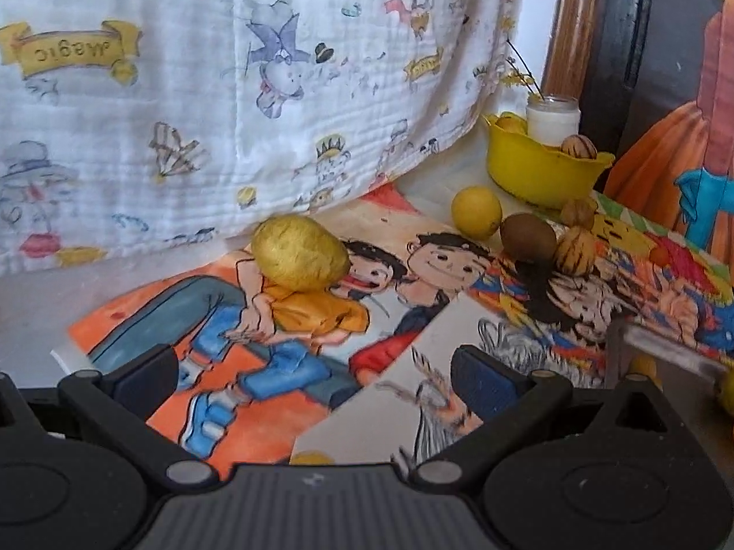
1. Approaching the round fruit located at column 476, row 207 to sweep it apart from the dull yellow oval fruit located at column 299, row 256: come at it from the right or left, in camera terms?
Left.
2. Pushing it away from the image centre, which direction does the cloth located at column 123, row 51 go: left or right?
Left.
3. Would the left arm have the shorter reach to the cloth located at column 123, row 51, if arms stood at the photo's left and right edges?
Yes.
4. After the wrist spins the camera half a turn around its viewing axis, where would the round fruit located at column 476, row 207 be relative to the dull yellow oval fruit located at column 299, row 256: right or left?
Left.
